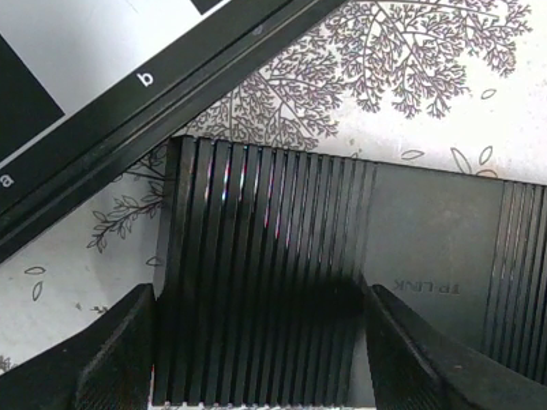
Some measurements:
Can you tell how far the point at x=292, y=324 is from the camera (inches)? About 5.8 in
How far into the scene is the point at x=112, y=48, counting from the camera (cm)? About 12.2 cm
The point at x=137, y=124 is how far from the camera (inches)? About 4.9 in
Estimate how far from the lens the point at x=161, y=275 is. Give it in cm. About 14.8 cm
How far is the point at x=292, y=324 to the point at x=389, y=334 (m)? About 0.033 m
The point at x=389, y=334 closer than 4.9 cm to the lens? No
